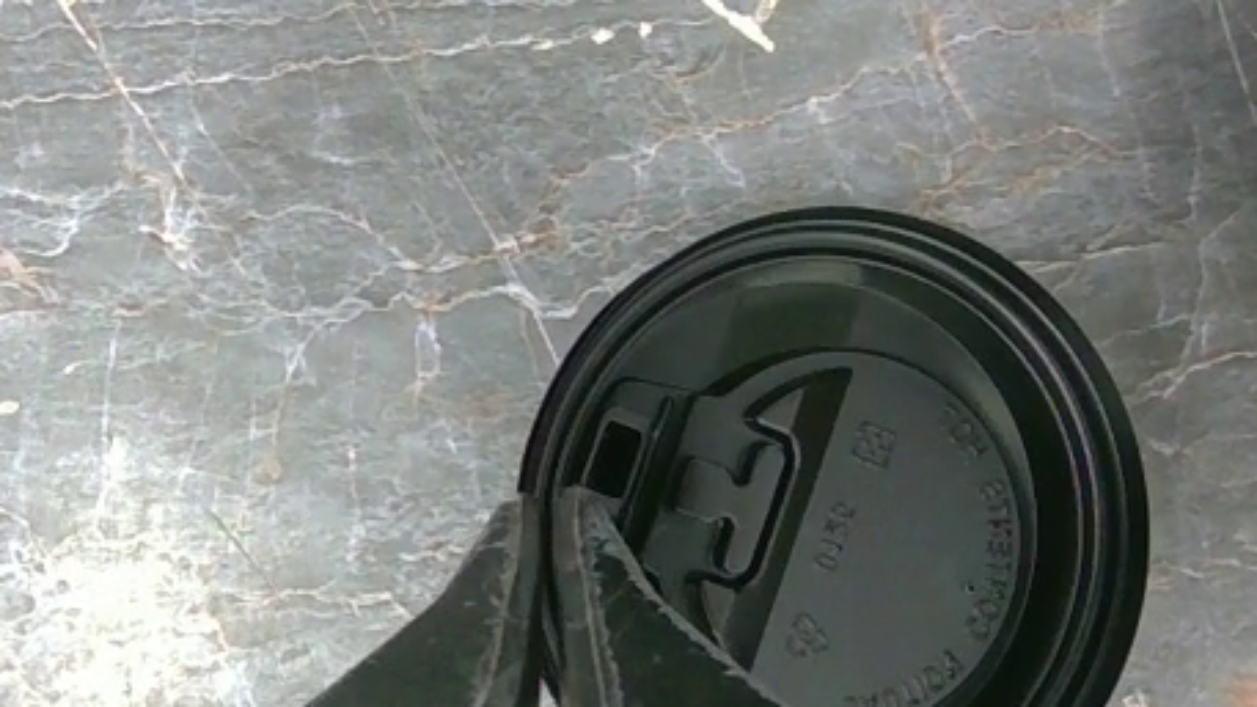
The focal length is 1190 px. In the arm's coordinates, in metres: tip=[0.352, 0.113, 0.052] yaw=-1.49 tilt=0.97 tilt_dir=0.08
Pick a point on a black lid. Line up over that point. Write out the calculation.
Black lid: pixel (837, 414)
Where the gripper would land: (551, 518)
Offset right in the image ≈ 0.040 m
Offset up in the image ≈ 0.016 m
Image right, in the arm's axes = (cos(yaw), sin(yaw)) = (cos(-1.49), sin(-1.49)) = (0.081, -0.997)
Image up, in the arm's axes = (-sin(yaw), cos(yaw)) = (0.997, 0.081)
Move = offset right * image right + offset up * image up = 0.040 * (0.081, -0.997) + 0.016 * (0.997, 0.081) = (0.019, -0.039) m
Target = tip + move = (0.352, 0.113) + (0.019, -0.039) = (0.371, 0.074) m
Length of the move = sqrt(0.019^2 + (-0.039)^2) = 0.043 m
Already lined up (within 0.02 m)? 0.043 >= 0.02, so no
